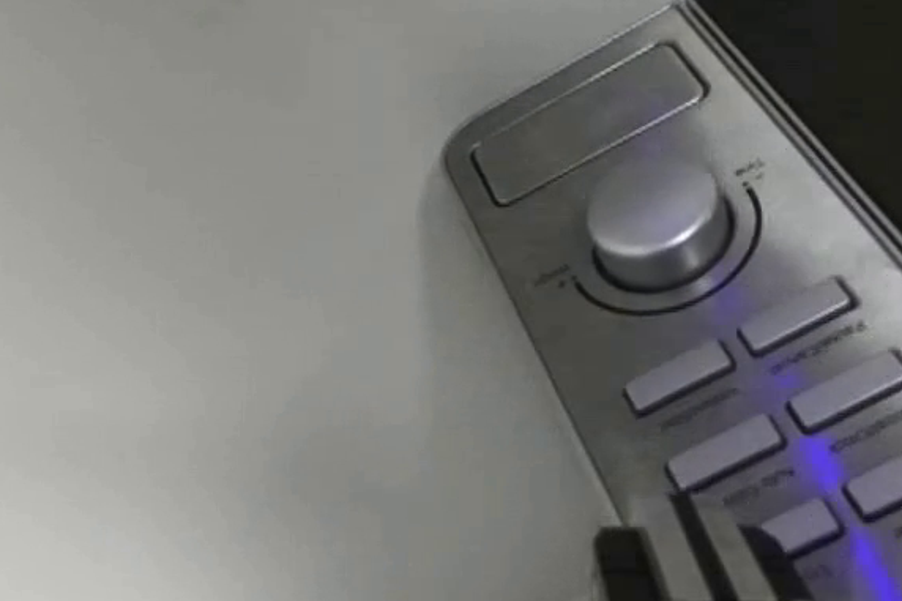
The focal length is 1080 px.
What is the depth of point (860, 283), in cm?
22.5
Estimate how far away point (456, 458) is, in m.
0.43
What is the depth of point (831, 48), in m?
0.27
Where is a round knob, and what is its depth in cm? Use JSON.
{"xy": [655, 204], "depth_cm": 24.3}
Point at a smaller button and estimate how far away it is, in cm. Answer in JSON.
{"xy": [705, 362], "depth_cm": 22.8}
